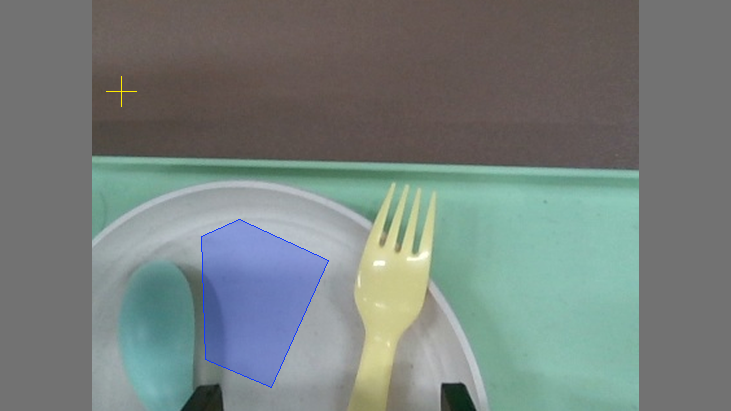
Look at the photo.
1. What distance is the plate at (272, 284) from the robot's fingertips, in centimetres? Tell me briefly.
Measured at the fingertips, my distance to the plate at (272, 284) is 7 cm.
